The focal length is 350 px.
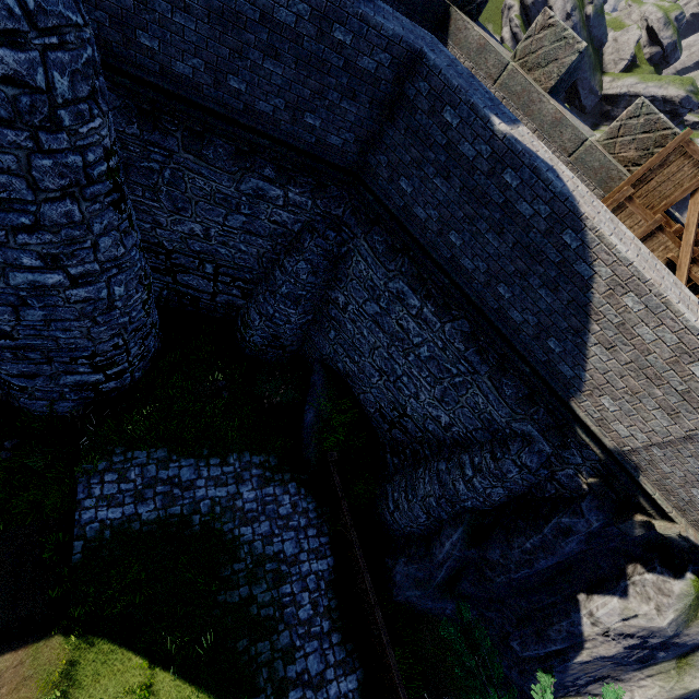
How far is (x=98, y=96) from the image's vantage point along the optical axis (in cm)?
553

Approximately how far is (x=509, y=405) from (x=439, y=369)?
6.63ft

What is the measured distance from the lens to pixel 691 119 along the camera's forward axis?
166 feet

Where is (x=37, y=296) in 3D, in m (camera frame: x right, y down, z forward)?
(-6.36, -1.08, 7.13)

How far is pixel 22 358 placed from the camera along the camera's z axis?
347 inches

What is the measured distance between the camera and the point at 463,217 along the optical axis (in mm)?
7047

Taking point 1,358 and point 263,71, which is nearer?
point 263,71

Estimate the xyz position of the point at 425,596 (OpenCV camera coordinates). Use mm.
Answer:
(2443, 7963, 11250)

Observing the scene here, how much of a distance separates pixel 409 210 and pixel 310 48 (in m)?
3.38

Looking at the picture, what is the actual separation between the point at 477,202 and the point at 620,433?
5385mm

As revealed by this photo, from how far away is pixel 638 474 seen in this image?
713 cm

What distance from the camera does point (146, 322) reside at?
34.0ft

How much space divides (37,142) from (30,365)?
20.8ft

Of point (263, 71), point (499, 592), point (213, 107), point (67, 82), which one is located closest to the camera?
point (67, 82)

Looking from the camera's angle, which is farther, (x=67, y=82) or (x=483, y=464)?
(x=483, y=464)

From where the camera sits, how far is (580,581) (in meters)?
9.62

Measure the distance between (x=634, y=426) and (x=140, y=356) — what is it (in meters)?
12.8

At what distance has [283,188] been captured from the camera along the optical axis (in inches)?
356

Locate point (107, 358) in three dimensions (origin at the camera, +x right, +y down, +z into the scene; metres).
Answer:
(-6.77, 0.26, 9.78)

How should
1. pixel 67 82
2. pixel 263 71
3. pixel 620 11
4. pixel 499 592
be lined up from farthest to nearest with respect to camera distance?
pixel 620 11 > pixel 499 592 > pixel 263 71 > pixel 67 82

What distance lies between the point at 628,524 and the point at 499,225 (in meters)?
7.31

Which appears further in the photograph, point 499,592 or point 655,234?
point 499,592

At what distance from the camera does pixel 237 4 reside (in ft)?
18.7
